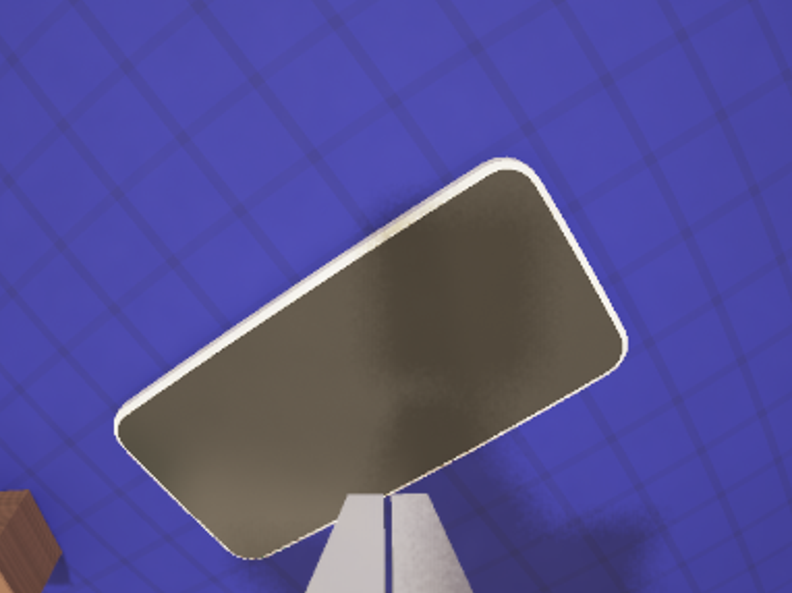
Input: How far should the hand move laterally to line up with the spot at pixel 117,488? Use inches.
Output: left: 3.9
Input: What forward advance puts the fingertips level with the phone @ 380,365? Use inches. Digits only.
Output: 4.1
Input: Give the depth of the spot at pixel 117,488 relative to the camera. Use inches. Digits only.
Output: 9.3
